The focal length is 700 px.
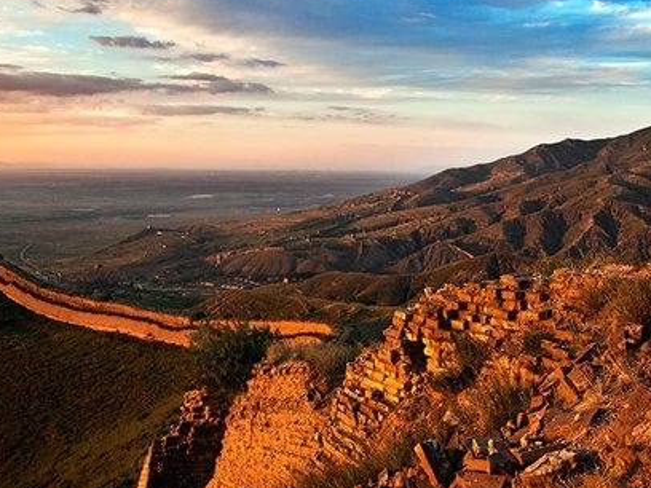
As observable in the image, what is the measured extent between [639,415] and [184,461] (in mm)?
11064

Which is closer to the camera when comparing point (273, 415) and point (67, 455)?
point (273, 415)

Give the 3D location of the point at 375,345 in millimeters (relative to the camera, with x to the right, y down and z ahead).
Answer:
(837, 1675, 11378)

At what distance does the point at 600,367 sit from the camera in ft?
21.2

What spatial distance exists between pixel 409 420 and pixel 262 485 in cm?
397

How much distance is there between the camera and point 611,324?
699 centimetres

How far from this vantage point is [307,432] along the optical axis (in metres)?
11.5

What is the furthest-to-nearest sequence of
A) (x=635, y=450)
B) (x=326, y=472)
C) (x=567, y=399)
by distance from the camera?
1. (x=326, y=472)
2. (x=567, y=399)
3. (x=635, y=450)

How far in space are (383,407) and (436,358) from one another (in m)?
1.06

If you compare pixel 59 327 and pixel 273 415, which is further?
pixel 59 327

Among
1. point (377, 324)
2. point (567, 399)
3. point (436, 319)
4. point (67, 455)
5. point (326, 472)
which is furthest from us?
point (377, 324)

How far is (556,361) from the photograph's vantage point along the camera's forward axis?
709 centimetres

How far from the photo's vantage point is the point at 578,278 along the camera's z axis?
8.55m

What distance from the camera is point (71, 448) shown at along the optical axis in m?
23.9

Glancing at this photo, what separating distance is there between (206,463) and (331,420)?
177 inches

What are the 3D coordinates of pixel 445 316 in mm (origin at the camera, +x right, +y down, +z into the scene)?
(1704, 1032, 9699)

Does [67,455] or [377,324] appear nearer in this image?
[67,455]

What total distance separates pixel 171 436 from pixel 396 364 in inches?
257

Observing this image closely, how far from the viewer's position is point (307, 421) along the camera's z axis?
459 inches

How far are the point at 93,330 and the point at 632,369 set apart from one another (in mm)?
33641

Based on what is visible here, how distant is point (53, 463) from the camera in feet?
75.3

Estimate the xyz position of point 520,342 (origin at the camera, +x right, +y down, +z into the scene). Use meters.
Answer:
(2.30, 1.16, 7.99)

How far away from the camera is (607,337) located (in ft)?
22.7
